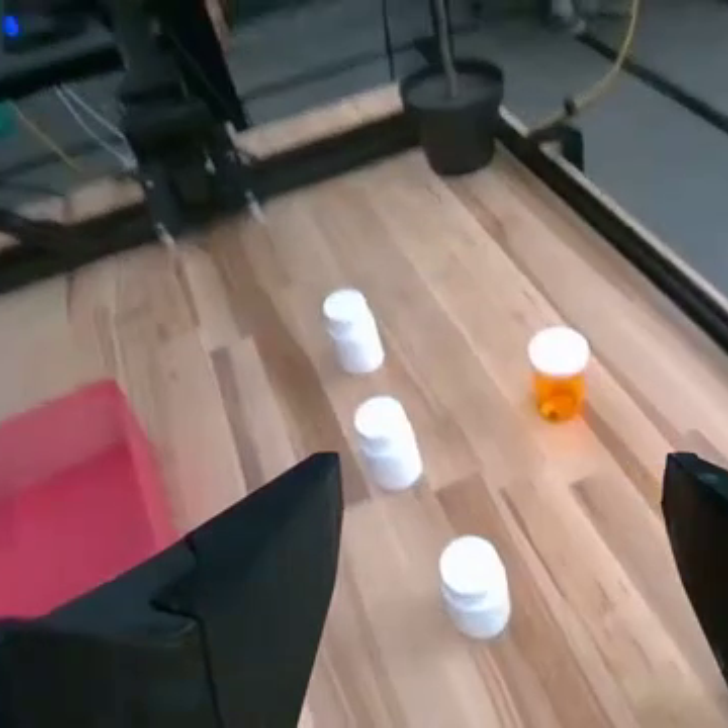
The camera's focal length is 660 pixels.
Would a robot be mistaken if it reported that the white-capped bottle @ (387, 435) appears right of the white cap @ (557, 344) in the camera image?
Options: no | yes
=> yes
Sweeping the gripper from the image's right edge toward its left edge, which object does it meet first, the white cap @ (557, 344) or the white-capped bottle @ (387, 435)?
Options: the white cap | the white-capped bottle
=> the white cap
